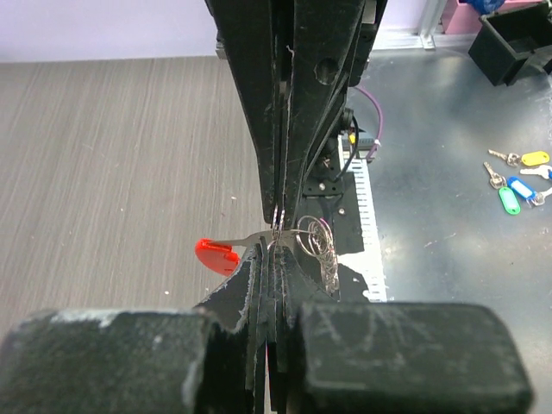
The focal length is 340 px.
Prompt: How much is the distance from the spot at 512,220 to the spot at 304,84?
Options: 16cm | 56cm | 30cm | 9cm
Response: 56cm

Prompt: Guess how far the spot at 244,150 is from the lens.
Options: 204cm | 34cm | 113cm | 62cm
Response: 62cm

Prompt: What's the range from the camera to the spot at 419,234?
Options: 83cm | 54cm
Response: 54cm

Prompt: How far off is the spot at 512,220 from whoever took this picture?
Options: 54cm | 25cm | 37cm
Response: 54cm

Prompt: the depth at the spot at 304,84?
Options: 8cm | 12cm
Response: 12cm

